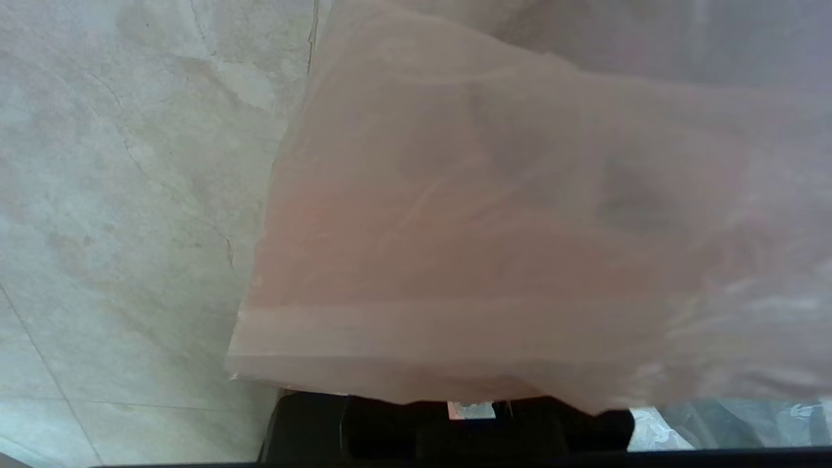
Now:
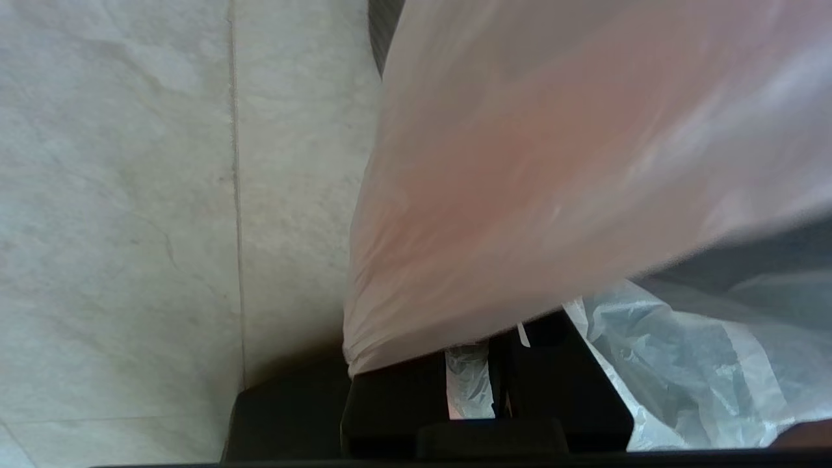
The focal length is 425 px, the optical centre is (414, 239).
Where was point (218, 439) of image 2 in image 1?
[256, 436]
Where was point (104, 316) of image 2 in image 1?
[164, 312]
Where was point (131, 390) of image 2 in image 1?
[181, 383]
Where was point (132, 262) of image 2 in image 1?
[195, 264]
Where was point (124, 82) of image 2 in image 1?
[206, 96]
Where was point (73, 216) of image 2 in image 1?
[147, 218]
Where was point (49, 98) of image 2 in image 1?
[138, 109]
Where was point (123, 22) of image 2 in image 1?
[212, 41]
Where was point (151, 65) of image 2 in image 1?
[233, 82]
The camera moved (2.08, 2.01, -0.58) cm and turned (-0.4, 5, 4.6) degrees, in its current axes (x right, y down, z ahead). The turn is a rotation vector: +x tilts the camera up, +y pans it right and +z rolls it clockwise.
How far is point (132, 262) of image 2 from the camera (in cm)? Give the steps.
In image 1: (195, 264)
Lens distortion: small
With the camera's turn undone = (195, 264) rotated by (0.4, -5, -4.6) degrees = (149, 282)
Parallax in y = 282 − 262 = 20 px
Pixels from centre = 282 − 239 = 43 px
Depth = (focal length × move down − pixels from centre × move ahead) / parallax = (425 × 2.01 − 43 × (-0.58)) / 20 = (854.25 − (-24.94)) / 20 = 879.19 / 20 = 44.0 cm
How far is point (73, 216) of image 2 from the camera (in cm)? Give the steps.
In image 1: (147, 218)
Lens distortion: small
With the camera's turn undone = (147, 218) rotated by (0.4, -5, -4.6) degrees = (91, 238)
Parallax in y = 238 − 216 = 22 px
Pixels from centre = 238 − 239 = -1 px
Depth = (focal length × move down − pixels from centre × move ahead) / parallax = (425 × 2.01 − (-1) × (-0.58)) / 22 = (854.25 − 0.58) / 22 = 853.67 / 22 = 38.8 cm
